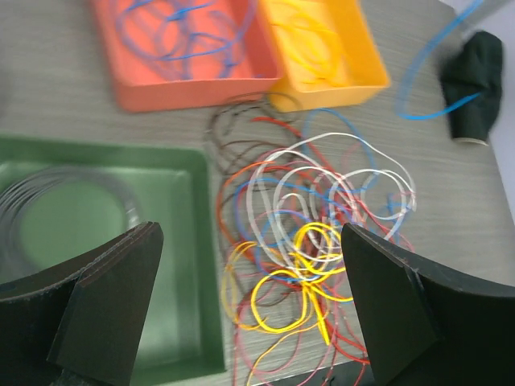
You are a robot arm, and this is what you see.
<question>Which is the closer of the green tray @ 181,345 and the yellow tray @ 362,74 to the gripper's fingertips?</question>
<answer>the green tray</answer>
<question>With the orange tray @ 142,90 as the goal, is the required motion of the yellow tray @ 362,74 to the left or to the right in the image?</question>
<answer>left</answer>
<question>The yellow tray @ 362,74 is fixed in place. Closer to the camera or farther from it: which way does the orange tray @ 142,90 have to go to reach it?</question>
<answer>farther</answer>
